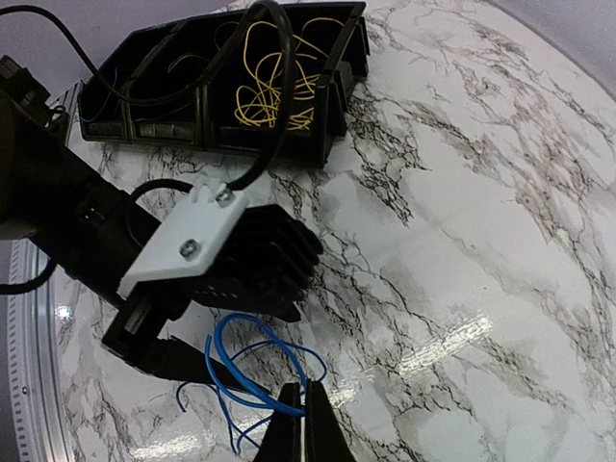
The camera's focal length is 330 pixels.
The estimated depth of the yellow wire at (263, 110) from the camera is 318 millimetres.
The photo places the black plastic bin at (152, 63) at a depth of 328 millimetres.
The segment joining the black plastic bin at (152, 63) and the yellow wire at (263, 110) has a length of 154 millimetres.
